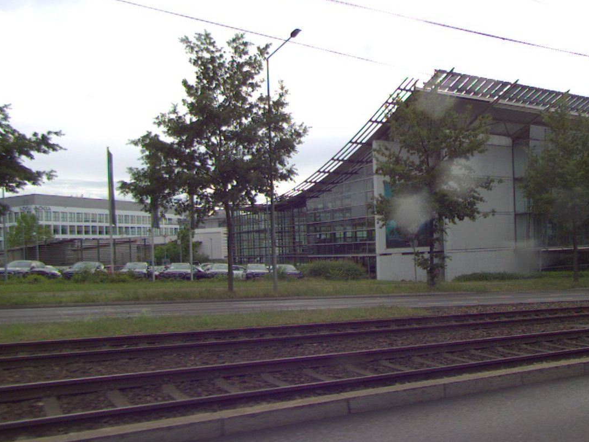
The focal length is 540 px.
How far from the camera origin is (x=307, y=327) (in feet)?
38.2

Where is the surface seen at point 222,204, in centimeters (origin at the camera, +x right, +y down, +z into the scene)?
(-336, -70, 2539)

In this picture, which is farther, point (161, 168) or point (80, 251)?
point (80, 251)

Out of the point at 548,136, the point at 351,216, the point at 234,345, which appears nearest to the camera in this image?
the point at 234,345

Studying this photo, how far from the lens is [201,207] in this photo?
1043 inches

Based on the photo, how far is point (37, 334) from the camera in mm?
10052

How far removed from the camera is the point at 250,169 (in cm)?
2493

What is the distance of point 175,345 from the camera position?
8.75 m

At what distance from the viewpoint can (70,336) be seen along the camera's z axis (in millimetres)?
9434

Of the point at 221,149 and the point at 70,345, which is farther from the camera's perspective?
the point at 221,149

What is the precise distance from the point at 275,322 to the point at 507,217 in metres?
51.1

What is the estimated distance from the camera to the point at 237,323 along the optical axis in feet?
38.8

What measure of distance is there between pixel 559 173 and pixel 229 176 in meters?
26.7

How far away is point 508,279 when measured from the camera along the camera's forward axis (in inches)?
1424

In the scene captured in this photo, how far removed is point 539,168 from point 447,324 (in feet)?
95.9

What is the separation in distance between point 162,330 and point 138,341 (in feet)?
1.70

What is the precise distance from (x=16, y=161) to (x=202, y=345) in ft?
53.5

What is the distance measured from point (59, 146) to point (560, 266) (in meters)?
44.1

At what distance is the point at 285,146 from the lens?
88.1 ft

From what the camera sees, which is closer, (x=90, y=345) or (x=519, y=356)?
(x=519, y=356)

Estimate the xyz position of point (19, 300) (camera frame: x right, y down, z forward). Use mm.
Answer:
(-10327, 2871, 20426)

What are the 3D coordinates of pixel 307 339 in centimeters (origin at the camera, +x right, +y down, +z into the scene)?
(24, 210, 977)

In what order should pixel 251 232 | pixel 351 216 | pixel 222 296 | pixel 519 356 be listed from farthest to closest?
pixel 251 232
pixel 351 216
pixel 222 296
pixel 519 356
